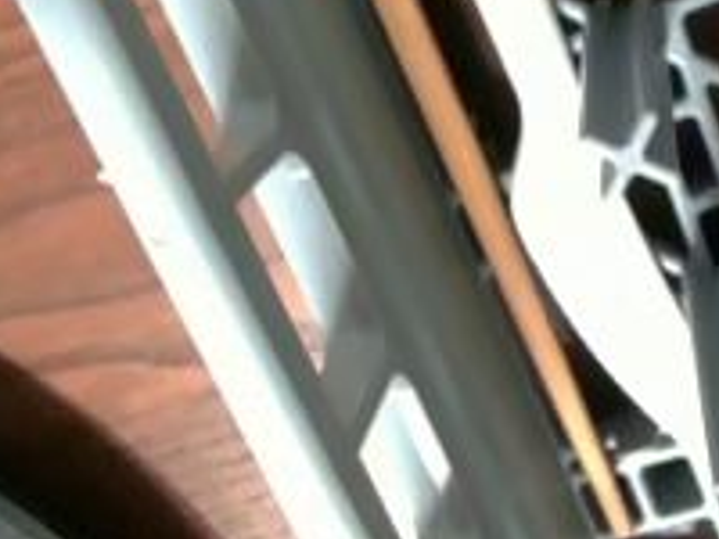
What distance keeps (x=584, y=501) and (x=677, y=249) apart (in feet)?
0.198

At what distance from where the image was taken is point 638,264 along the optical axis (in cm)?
21.4

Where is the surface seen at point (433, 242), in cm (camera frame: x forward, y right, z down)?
(21.2, 1.4, -0.5)

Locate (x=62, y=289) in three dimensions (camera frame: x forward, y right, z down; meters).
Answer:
(0.275, -0.066, 0.004)

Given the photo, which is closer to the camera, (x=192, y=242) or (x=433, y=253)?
(x=192, y=242)

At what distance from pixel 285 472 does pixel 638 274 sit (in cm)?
8.7

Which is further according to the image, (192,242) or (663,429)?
(663,429)

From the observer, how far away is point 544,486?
9.07 inches

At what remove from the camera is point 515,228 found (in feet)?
0.732

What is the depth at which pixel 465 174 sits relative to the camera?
218 millimetres

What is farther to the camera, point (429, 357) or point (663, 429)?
point (663, 429)

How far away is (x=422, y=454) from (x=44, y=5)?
9.4 centimetres

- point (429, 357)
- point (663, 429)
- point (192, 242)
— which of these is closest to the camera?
point (192, 242)

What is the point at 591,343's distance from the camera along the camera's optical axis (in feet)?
0.715

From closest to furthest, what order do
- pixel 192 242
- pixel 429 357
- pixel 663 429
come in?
pixel 192 242, pixel 429 357, pixel 663 429

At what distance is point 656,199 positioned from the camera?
0.219m

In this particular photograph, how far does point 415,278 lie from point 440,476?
3.4cm

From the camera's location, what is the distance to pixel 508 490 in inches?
8.36

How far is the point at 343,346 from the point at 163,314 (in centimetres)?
10.0

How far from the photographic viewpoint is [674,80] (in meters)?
0.212

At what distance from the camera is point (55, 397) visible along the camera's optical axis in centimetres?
28.7

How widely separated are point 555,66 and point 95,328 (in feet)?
0.424

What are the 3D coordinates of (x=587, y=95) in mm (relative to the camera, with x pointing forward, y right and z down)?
(194, 39, -29)
